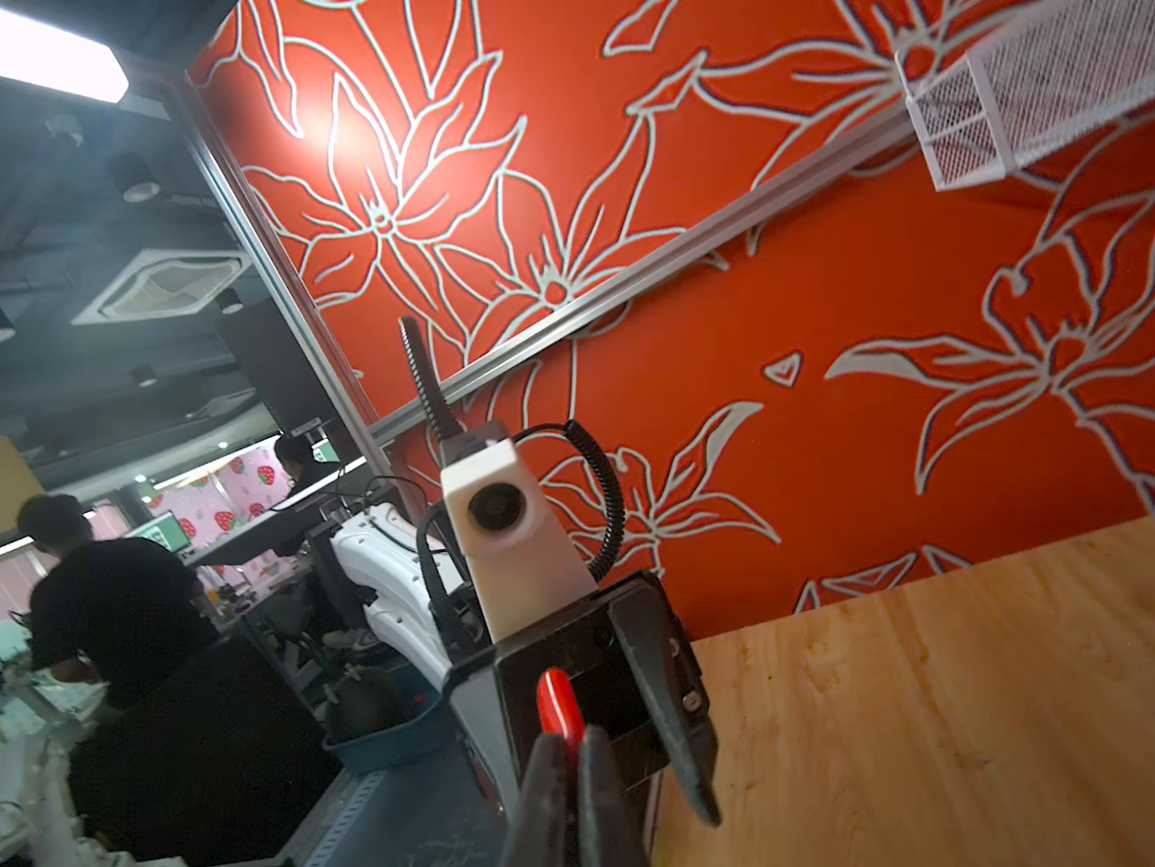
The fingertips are 33.0 cm off the table.
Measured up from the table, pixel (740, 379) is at 26.5 cm.
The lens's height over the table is 39.2 cm.
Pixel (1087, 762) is 0.0 cm above the table.
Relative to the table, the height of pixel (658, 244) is 44.0 cm.
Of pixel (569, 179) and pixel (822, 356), pixel (569, 179) is higher.
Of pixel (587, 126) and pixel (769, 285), pixel (769, 285) is lower.
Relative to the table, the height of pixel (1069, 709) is 0.0 cm.
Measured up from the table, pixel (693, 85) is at 55.4 cm.
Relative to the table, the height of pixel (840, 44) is 50.9 cm.
